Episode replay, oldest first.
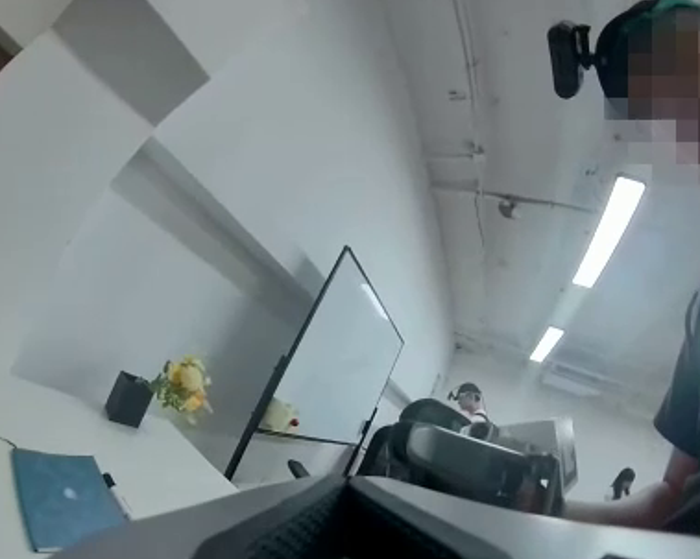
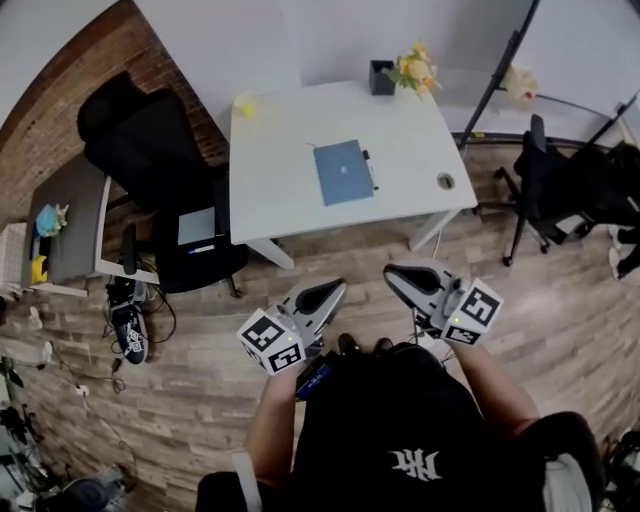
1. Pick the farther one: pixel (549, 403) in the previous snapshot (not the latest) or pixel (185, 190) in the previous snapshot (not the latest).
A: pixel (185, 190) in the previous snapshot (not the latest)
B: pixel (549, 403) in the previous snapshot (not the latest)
B: pixel (549, 403) in the previous snapshot (not the latest)
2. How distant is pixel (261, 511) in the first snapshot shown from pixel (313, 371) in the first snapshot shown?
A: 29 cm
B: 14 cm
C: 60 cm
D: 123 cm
D: 123 cm
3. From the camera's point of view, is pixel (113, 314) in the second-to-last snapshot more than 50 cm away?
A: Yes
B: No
A: Yes
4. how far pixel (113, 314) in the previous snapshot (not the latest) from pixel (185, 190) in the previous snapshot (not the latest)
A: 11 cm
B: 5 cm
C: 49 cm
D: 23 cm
C: 49 cm
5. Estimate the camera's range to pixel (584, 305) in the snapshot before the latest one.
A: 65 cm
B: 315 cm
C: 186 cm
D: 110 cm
B: 315 cm
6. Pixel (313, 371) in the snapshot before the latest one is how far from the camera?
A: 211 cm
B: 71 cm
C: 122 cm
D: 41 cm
C: 122 cm
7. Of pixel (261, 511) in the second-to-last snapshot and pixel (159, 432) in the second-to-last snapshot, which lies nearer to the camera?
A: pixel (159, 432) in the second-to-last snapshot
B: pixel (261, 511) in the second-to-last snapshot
B: pixel (261, 511) in the second-to-last snapshot
